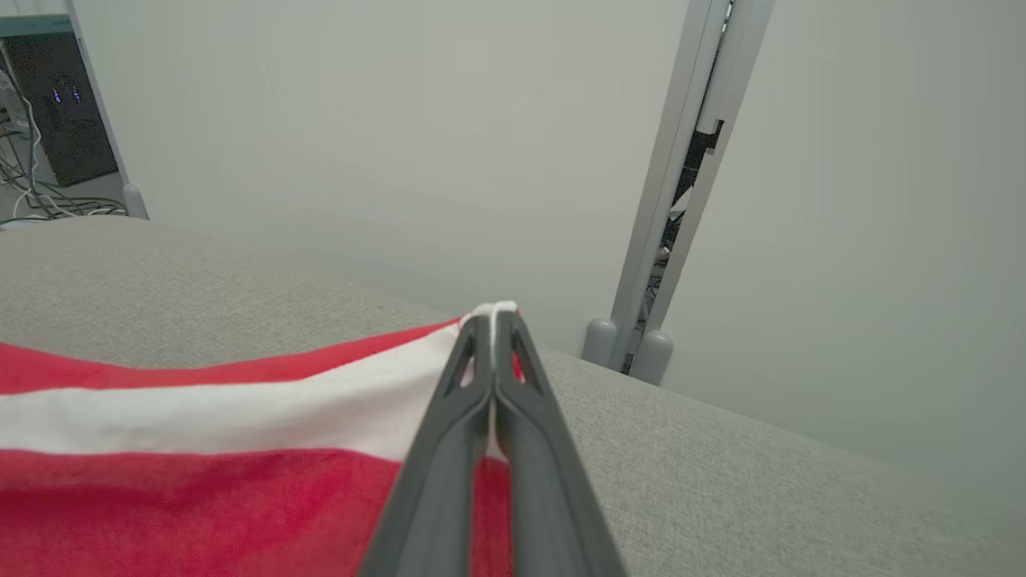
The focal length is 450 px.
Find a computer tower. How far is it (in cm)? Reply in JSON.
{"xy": [59, 107], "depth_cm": 127.6}
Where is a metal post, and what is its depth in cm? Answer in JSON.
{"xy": [670, 144], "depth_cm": 47.4}
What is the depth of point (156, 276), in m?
0.40
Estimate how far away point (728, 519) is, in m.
0.22
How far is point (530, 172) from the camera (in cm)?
54.4
